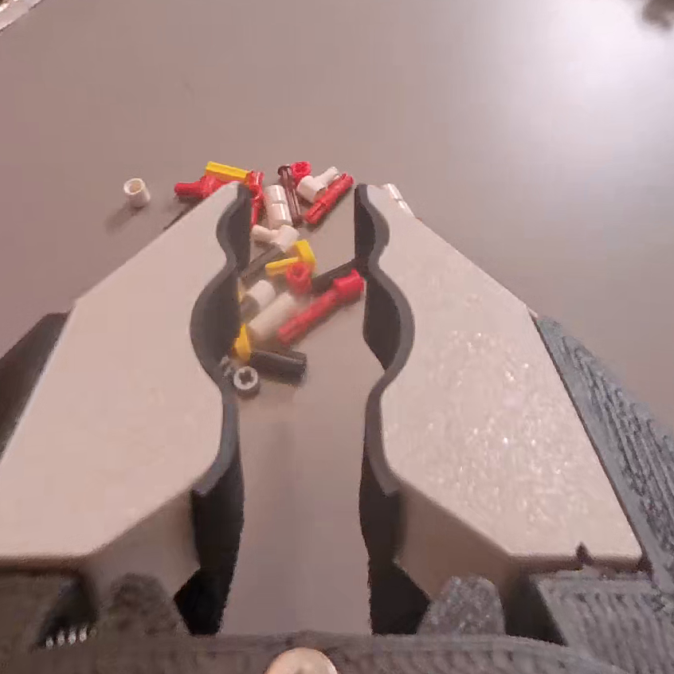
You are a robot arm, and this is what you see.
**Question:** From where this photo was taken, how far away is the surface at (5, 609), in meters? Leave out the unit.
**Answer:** 0.062

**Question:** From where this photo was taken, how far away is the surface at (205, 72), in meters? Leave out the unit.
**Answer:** 0.261

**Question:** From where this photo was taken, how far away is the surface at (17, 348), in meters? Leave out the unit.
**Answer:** 0.087

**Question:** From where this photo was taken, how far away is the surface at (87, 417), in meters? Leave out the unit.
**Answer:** 0.079

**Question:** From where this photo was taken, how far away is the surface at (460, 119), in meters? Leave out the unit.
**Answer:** 0.239

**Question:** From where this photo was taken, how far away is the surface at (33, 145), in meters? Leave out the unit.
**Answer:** 0.248

